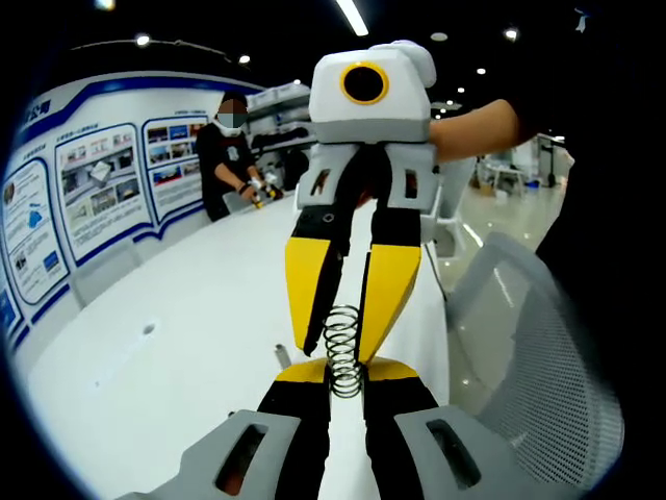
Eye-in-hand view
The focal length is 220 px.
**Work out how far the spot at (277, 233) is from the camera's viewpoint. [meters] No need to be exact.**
0.83 m.

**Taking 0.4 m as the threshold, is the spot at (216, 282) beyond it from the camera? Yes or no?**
Yes.

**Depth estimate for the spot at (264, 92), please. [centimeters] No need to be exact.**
205 cm.

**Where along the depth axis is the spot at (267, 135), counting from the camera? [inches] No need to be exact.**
87 in.

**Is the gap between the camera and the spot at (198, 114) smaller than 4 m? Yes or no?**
Yes.

